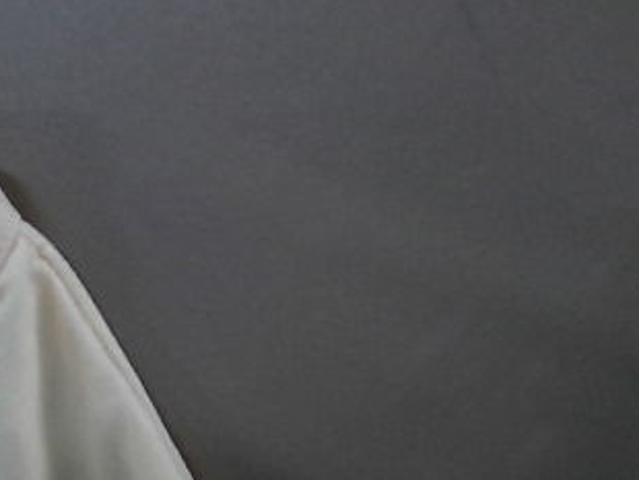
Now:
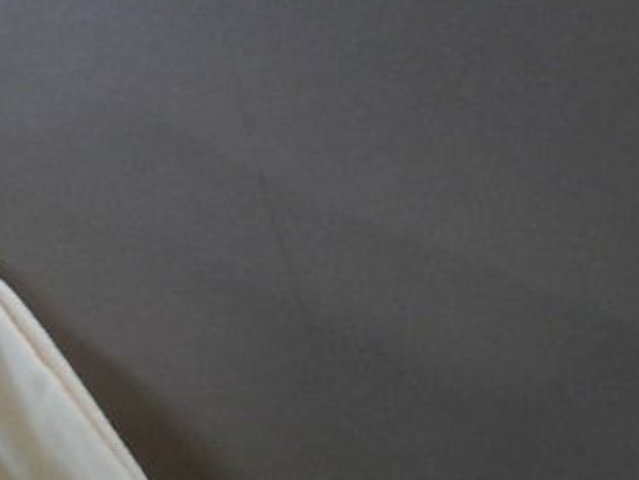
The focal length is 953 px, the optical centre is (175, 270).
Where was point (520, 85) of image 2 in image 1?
out of view
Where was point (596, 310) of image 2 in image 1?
out of view
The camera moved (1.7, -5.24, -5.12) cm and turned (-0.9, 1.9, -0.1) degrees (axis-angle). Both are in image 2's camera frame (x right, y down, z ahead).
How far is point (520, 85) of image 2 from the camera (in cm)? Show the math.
In image 1: out of view, so can't triangulate
Depth ≈ 21.3 cm
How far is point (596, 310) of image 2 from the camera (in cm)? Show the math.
In image 1: out of view, so can't triangulate
Depth ≈ 20.5 cm
